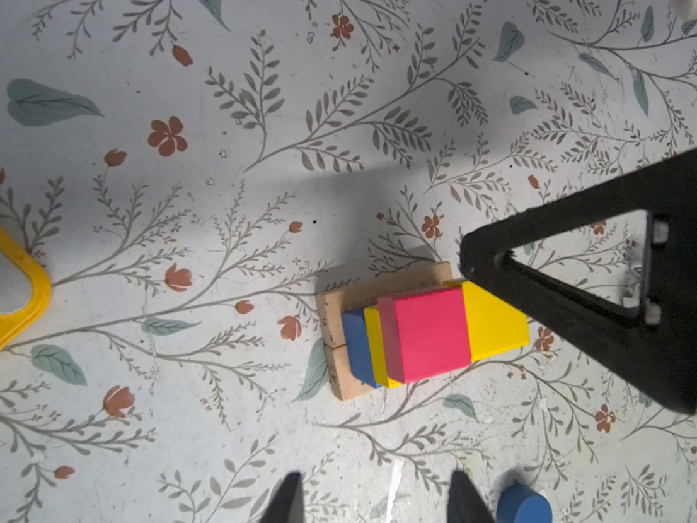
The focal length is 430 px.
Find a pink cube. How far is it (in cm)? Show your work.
Location: (426, 339)
Endpoints: (384, 341), (467, 330)
Size in the image = √((467 - 384)² + (341 - 330)²) = 84 px
Real size ≈ 3.3 cm
Distance = focal length · real size / size in the image = 430 · 3.3 / 84 = 16.9 cm
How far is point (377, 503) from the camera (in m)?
0.23
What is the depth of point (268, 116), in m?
0.21
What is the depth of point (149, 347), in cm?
18.7
